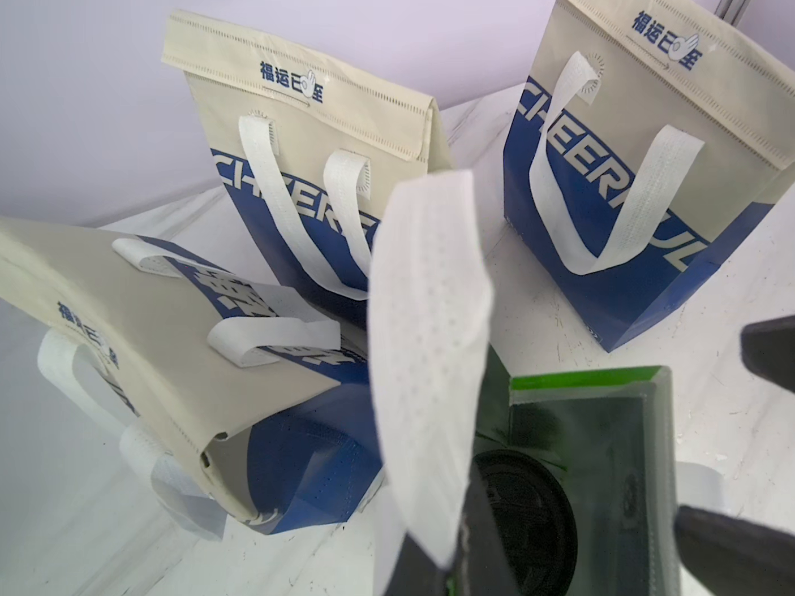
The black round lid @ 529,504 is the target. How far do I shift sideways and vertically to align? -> 4.6 cm to the right, 14.1 cm down
